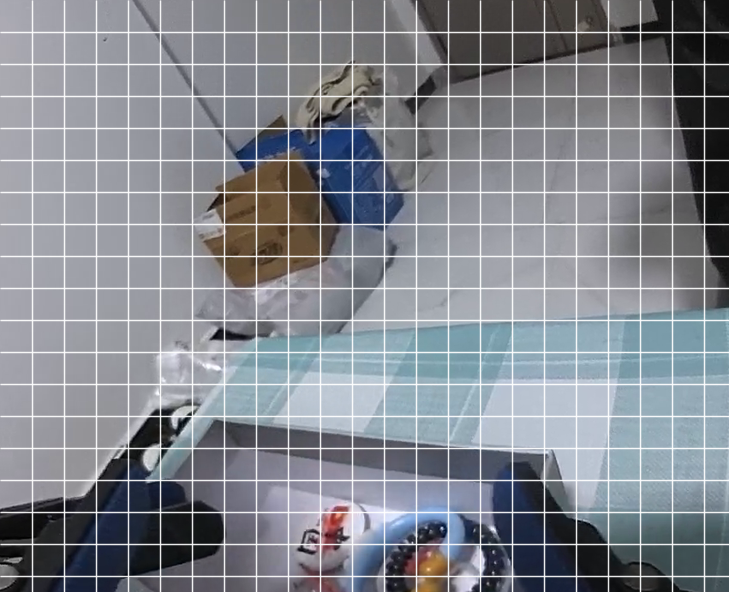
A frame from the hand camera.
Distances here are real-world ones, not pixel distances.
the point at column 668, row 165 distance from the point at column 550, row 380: 44.5 inches
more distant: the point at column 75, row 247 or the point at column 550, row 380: the point at column 75, row 247
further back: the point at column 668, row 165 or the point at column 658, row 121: the point at column 658, row 121
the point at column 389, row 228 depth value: 57.9 inches
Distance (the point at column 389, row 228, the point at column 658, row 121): 34.0 inches
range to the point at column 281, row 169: 45.7 inches
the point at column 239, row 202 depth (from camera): 45.5 inches
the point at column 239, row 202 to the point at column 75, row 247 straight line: 15.0 inches
